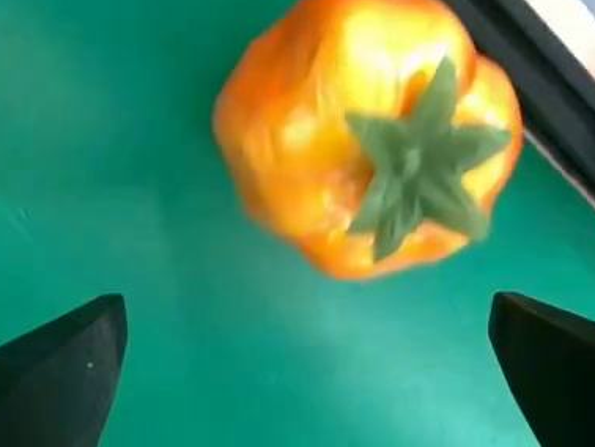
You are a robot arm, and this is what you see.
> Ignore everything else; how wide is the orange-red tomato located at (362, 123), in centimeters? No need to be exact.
roughly 7 cm
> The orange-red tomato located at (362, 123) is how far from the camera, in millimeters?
roughly 116 mm
